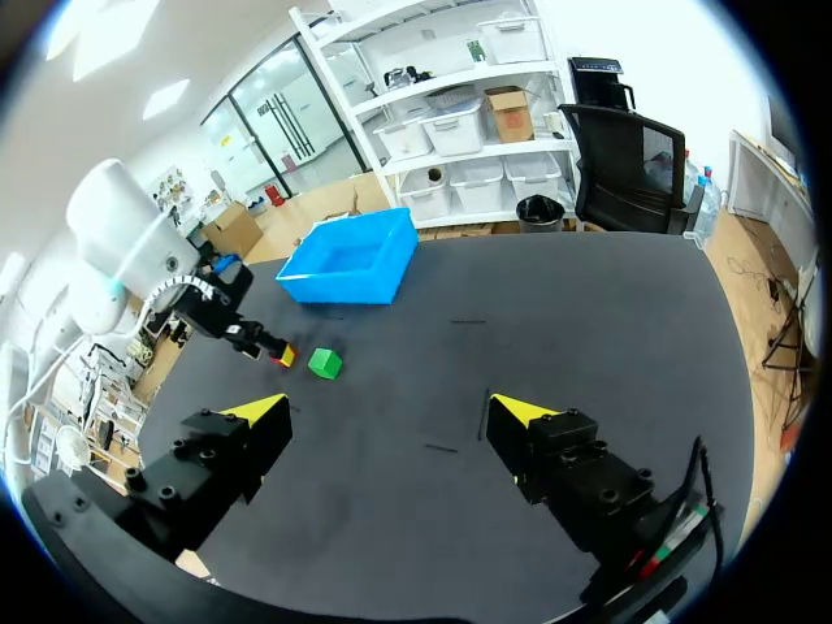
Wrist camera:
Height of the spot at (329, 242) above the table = 3 centimetres
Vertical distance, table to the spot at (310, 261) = 3 centimetres
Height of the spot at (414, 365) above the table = 0 centimetres
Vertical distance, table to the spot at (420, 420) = 0 centimetres
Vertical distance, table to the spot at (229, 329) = 13 centimetres
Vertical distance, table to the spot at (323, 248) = 3 centimetres
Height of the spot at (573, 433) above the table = 19 centimetres
